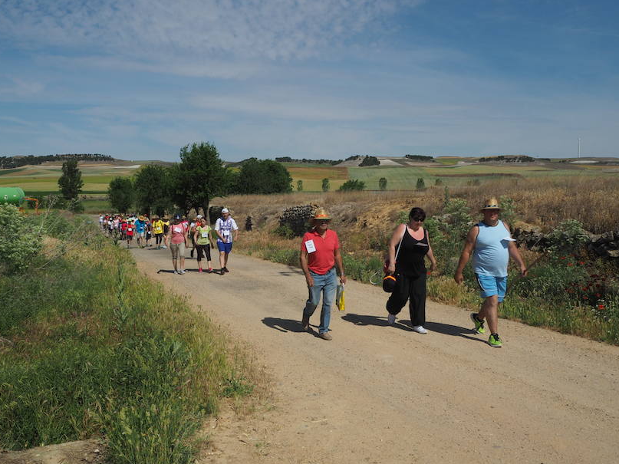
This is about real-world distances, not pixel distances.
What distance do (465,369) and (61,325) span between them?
17.0 feet

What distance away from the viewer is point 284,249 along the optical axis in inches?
750

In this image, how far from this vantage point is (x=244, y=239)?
89.4 ft

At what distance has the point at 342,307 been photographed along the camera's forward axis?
303 inches

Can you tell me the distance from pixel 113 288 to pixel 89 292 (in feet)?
1.83

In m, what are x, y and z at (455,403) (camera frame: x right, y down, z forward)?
(1.42, 1.68, 4.84)

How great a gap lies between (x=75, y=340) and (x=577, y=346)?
6.50 meters

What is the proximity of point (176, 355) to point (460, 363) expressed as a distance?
131 inches

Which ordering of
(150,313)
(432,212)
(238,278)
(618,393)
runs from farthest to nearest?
(432,212)
(238,278)
(150,313)
(618,393)

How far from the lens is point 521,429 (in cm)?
428

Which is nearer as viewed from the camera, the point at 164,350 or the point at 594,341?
the point at 164,350

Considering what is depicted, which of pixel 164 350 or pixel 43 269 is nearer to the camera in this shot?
pixel 164 350

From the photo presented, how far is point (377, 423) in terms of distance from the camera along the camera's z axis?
4437 mm

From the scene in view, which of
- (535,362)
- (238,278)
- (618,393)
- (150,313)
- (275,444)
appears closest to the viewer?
(275,444)

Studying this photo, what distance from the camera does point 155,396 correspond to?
4.40 m

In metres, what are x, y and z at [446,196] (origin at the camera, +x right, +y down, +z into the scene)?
(4.19, -1.08, 15.16)

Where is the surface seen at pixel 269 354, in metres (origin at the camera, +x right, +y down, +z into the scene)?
(-0.51, 1.59, 6.48)

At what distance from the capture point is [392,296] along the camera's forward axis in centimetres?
779

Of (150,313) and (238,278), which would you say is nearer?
(150,313)

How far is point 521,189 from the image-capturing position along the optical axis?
1758cm

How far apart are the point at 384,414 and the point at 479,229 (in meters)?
3.23

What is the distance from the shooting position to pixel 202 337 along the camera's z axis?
6.24 metres

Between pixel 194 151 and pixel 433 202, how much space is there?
1343 inches
